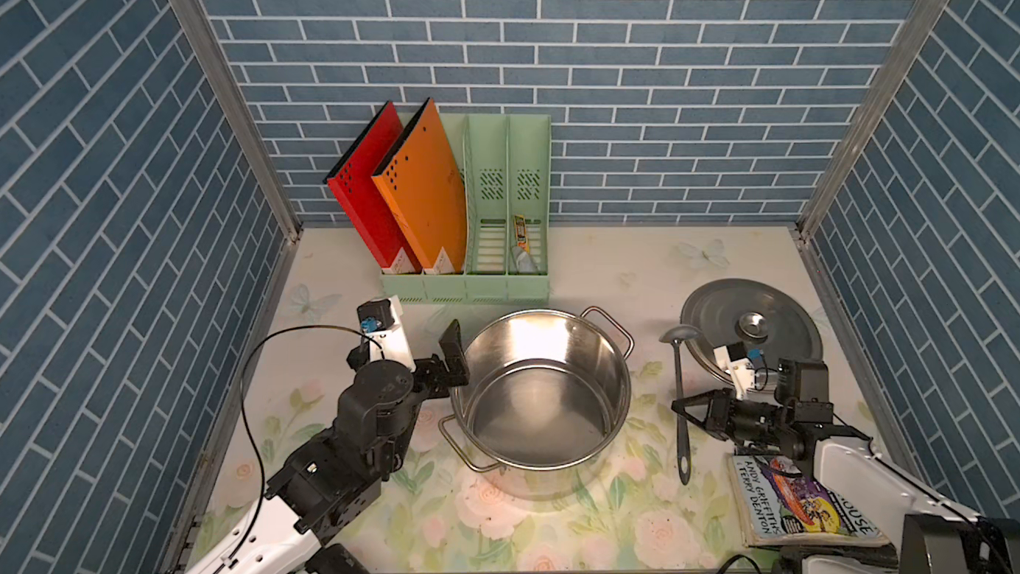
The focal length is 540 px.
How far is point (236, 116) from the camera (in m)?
1.016
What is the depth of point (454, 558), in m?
0.798
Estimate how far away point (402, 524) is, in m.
0.825
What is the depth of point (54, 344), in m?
0.638
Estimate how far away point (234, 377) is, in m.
1.035
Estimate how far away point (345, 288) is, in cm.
110.8
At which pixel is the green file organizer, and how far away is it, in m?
(506, 162), 1.106 m
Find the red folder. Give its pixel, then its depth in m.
(352, 177), 0.906 m
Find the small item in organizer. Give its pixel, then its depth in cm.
(525, 260), 114.7 cm
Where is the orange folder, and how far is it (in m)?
(421, 181), 0.909 m
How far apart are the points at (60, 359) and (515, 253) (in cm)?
74.9
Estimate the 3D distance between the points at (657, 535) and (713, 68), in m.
0.792
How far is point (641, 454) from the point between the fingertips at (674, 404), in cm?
10.9
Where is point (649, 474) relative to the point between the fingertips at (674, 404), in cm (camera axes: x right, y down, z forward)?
-3.5, 11.6, 1.4
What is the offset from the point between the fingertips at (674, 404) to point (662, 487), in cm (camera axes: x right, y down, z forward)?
-1.7, 13.3, 0.6
